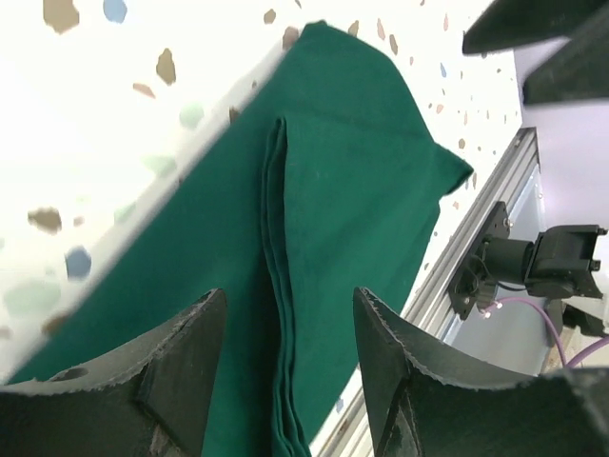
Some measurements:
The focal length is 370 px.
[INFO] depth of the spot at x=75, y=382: 6.4 cm
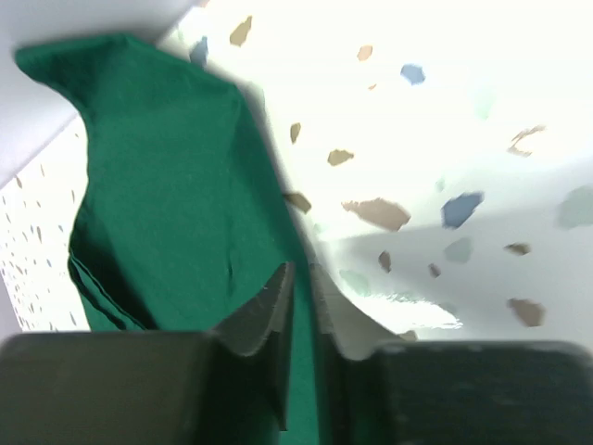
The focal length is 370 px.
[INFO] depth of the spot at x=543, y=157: 10.7 cm
